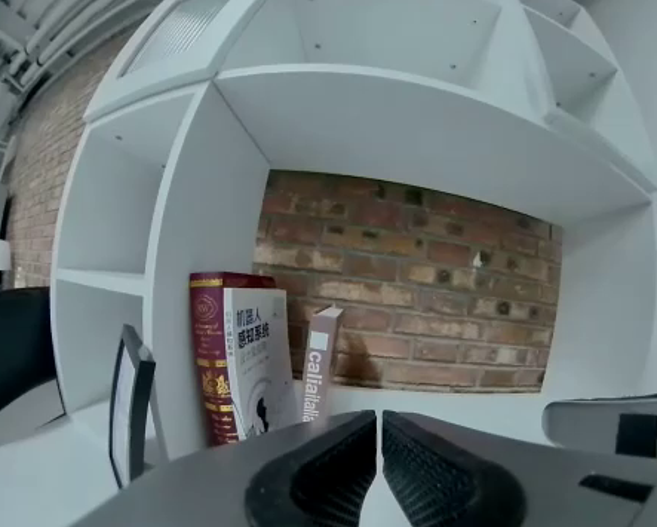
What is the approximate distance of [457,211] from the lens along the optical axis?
0.479 meters

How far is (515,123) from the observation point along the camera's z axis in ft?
0.653

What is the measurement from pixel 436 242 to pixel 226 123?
0.456 metres

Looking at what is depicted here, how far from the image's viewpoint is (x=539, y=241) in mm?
439

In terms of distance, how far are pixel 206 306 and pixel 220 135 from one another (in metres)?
0.224

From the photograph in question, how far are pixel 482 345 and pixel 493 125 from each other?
1.524 ft

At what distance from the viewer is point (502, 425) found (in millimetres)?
328

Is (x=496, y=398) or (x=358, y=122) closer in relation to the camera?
(x=358, y=122)

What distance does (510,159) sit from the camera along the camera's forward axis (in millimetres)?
262

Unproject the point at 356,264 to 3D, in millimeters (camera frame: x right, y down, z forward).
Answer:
(62, 3, 498)

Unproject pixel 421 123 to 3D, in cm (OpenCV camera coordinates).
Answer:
(11.5, -19.1, 26.4)

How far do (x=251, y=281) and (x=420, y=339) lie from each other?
1.224 ft

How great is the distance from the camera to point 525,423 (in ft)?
1.017

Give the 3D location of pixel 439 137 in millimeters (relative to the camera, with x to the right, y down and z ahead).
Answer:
(147, -184, 277)

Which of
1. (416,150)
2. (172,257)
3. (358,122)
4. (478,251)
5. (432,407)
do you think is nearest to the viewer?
(172,257)

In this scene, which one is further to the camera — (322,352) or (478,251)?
(478,251)

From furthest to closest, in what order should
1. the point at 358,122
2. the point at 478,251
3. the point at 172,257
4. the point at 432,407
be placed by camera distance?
the point at 478,251, the point at 432,407, the point at 358,122, the point at 172,257

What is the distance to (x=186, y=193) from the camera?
251mm

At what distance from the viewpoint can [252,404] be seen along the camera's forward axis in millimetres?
261

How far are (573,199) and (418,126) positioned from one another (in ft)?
1.112

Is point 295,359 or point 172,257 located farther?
point 295,359

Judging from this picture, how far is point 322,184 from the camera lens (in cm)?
53.2

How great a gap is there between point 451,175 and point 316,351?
1.216 feet
